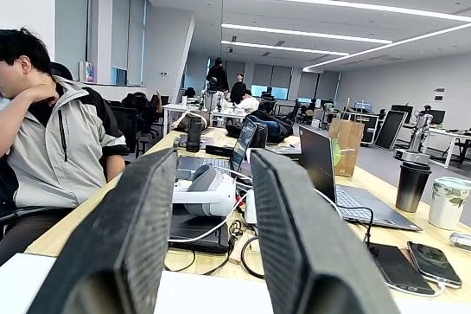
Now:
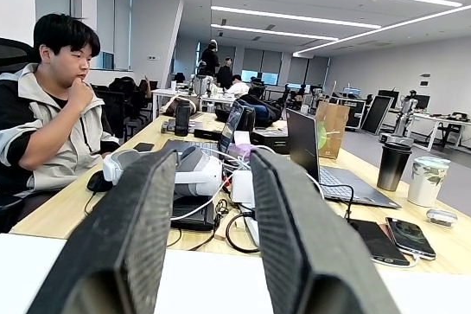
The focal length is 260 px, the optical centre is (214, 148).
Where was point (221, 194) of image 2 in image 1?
[235, 214]
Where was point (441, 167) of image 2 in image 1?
[463, 188]
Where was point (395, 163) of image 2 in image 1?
[414, 183]
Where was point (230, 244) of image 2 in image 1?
[245, 268]
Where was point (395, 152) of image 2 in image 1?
[414, 172]
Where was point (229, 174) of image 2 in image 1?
[242, 193]
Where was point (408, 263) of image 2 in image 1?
[433, 292]
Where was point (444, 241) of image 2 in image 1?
[470, 267]
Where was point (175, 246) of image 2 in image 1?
[188, 270]
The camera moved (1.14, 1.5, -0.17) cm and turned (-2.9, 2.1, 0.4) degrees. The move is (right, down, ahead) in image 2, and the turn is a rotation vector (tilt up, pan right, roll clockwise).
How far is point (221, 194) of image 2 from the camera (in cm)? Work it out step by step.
In image 1: (235, 214)
Lens distortion: small
Corrected for the turn = (235, 214) rotated by (2.9, -2.1, -0.4) degrees = (226, 200)
Parallax in y = 200 - 194 = 6 px, too small to triangulate
Depth ≈ 76.5 cm
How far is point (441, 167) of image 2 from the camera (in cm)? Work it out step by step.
In image 1: (463, 188)
Lens distortion: small
Corrected for the turn = (463, 188) rotated by (2.9, -2.1, -0.4) degrees = (444, 172)
Parallax in y = 172 - 167 = 5 px, too small to triangulate
Depth ≈ 81.3 cm
